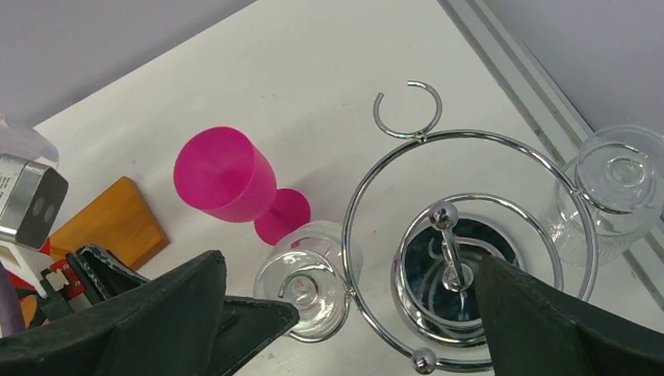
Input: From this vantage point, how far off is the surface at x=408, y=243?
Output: roughly 0.499 m
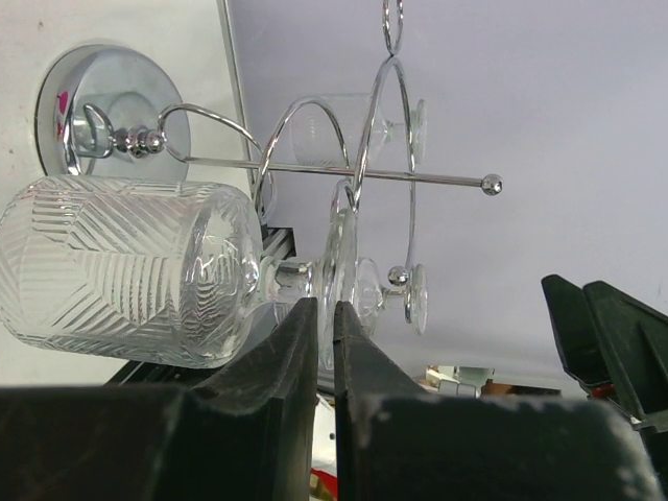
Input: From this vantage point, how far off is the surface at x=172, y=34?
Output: roughly 0.434 m
